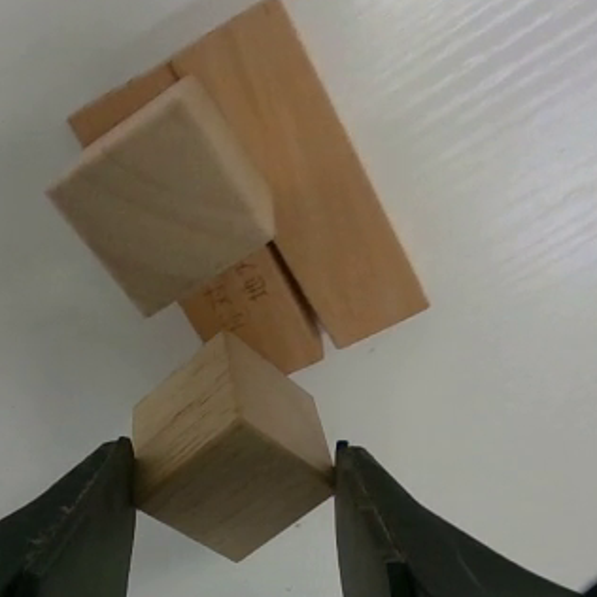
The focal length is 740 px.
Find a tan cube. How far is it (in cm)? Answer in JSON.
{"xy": [233, 469], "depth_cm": 13.6}
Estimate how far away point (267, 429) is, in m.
0.13
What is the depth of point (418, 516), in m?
0.10
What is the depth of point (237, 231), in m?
0.13
